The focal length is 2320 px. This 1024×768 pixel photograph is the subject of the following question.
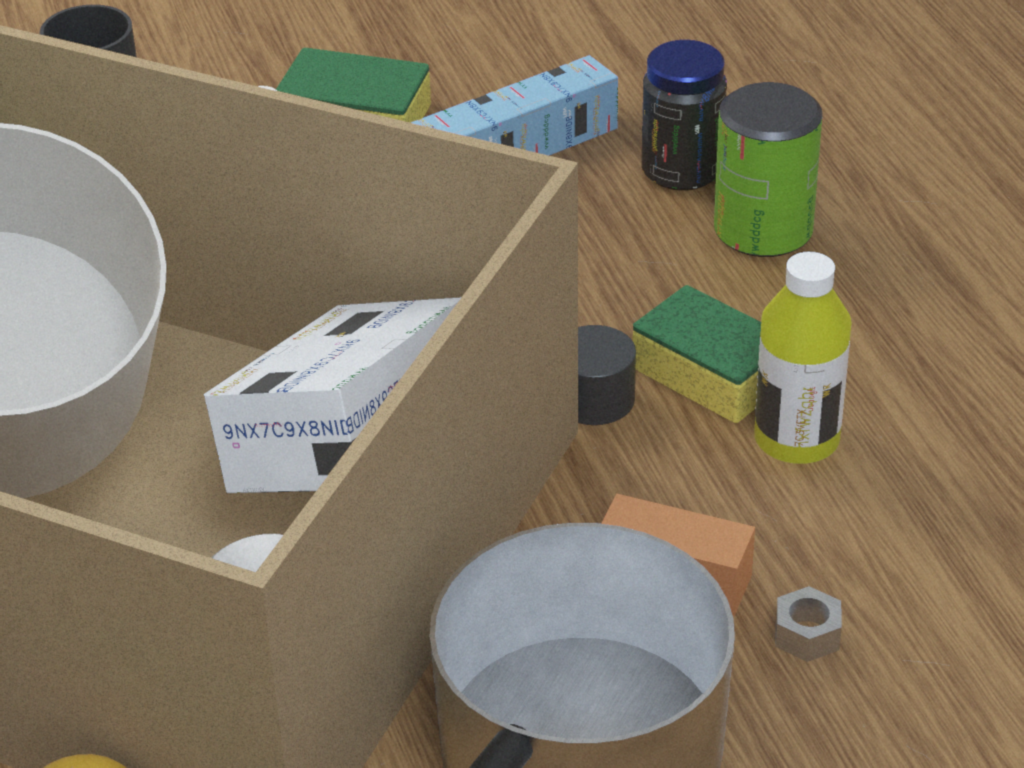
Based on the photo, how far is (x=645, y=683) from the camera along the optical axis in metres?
1.383

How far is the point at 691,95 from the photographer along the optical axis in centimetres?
172.1

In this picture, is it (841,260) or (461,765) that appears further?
(841,260)

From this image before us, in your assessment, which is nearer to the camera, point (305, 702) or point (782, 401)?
point (305, 702)

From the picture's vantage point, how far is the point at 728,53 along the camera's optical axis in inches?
75.88

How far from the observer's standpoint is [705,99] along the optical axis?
1723 millimetres

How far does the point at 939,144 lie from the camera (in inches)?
71.63

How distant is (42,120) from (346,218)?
233mm

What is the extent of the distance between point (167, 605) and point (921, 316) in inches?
26.79

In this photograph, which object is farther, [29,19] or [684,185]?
[29,19]

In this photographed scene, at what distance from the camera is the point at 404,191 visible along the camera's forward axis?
148.6 centimetres

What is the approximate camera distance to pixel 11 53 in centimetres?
155.9

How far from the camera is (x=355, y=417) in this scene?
1.356 m

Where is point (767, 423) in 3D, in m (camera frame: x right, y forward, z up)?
(0.168, 1.528, -0.026)

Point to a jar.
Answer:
(682, 114)

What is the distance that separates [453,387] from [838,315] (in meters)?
0.291

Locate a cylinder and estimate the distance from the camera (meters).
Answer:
[605, 374], 1.543 meters

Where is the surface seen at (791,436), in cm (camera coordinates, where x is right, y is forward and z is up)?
(18.3, 152.2, -3.4)

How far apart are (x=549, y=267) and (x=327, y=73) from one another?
486mm
